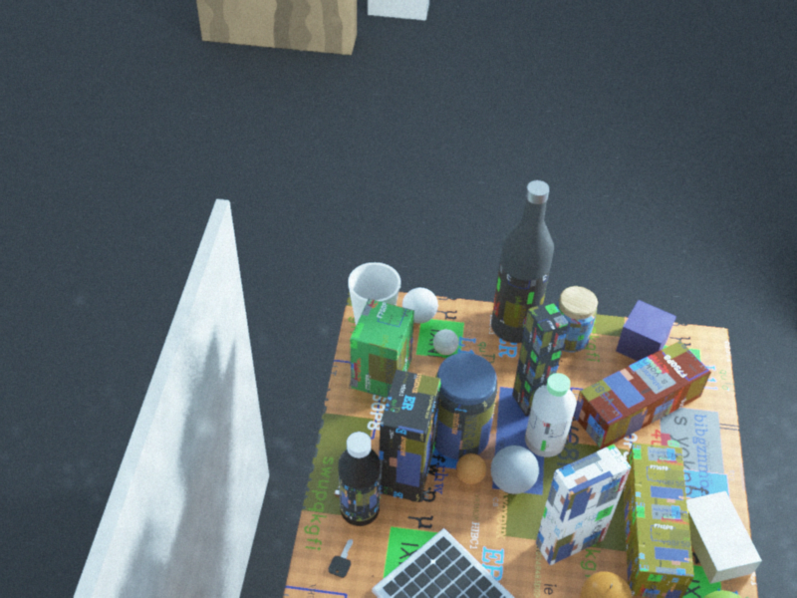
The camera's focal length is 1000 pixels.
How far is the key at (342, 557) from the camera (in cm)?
133.3
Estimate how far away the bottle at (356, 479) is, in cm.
129.3
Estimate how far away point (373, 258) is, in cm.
262.1
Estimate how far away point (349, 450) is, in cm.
126.3
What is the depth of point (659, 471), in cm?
135.9
